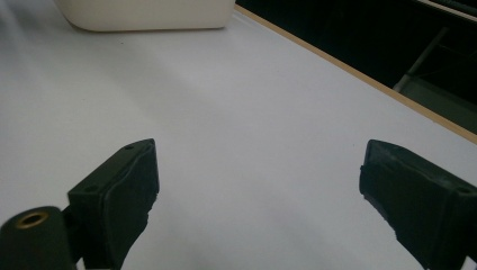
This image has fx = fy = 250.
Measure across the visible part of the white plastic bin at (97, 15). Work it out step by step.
True size ≈ 22.6 cm
Edge pixels: (64, 15), (230, 15)
Size in pixels = 230 - 64 = 166 px
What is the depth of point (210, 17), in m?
0.378
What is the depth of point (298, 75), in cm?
34.9
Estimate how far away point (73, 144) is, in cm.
17.3
